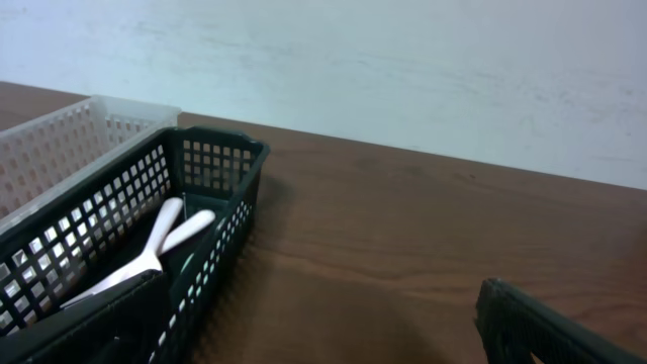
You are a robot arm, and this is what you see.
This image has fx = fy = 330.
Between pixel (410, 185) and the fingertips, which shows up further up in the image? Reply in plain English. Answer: In the image, pixel (410, 185) appears further up.
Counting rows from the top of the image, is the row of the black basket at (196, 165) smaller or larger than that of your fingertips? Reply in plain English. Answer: The row number is smaller for the black basket at (196, 165).
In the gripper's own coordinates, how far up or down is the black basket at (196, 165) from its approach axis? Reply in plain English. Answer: The TCP, moving up or down in the gripper frame to center on the black basket at (196, 165), needs to go 2.9 inches down.
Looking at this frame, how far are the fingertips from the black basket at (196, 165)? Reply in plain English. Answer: From the fingertips, the distance to the black basket at (196, 165) comes to 13.0 inches.
